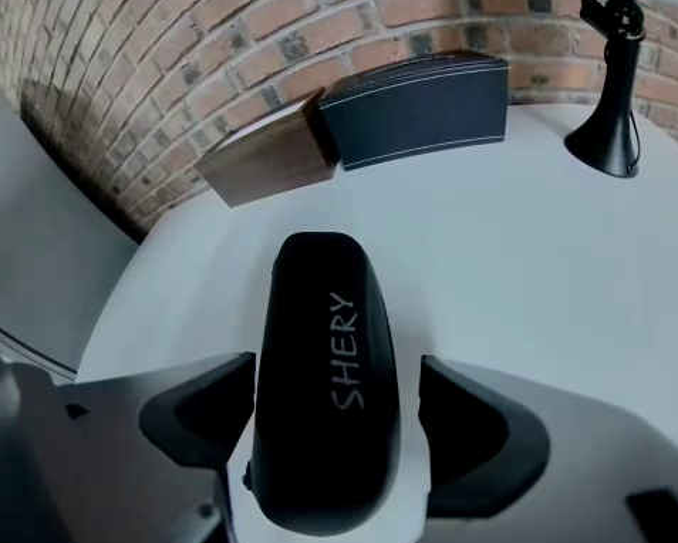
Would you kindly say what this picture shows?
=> It shows a robotic or hand-held gripper at a black object on a white table, with a few other items near a brick-patterned wall.
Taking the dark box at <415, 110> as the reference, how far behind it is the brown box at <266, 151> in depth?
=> 5.9 cm
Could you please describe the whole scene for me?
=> A gripper's two jaws are on either side of a black, rounded object with handwriting on it, above a white table. Towards the back of the table are a brown box, a dark box with light stitching-like lines, and a black stand with a flared base. A brick-patterned wall is behind the table.
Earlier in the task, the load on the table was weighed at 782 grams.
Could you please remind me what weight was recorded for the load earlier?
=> 782 grams
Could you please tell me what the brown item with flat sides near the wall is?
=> It appears to be a brown box.
